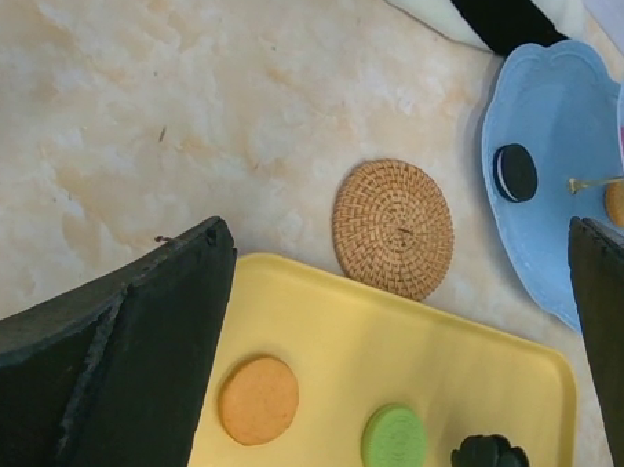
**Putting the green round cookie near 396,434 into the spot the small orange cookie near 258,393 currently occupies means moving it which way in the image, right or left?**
left

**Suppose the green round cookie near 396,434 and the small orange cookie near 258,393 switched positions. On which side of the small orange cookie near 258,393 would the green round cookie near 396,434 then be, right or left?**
left

